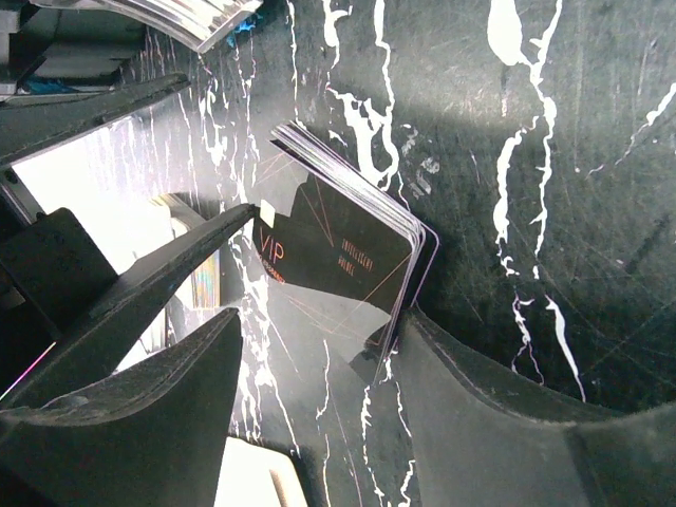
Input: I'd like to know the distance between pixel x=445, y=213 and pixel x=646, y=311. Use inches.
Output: Close to 2 in.
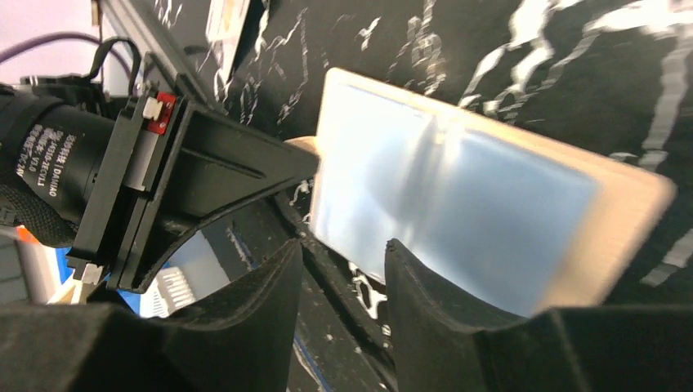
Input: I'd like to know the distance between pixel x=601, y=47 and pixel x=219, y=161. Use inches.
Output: Close to 7 in.
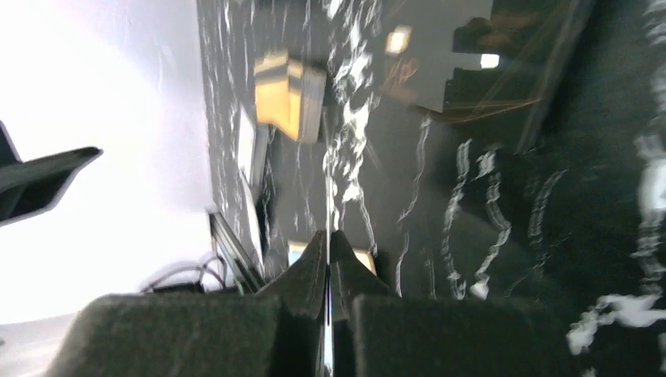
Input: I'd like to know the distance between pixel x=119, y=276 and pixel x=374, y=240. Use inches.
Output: Close to 29 in.
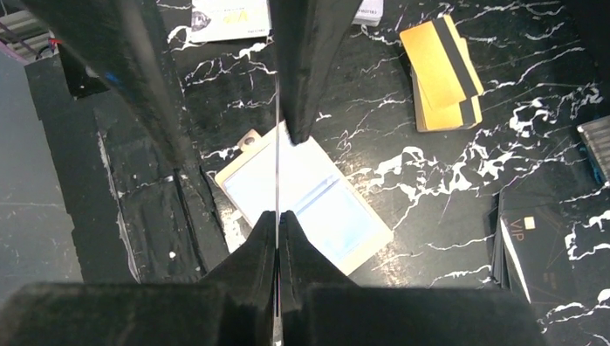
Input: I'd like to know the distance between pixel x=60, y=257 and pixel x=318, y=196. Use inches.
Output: Close to 11 in.
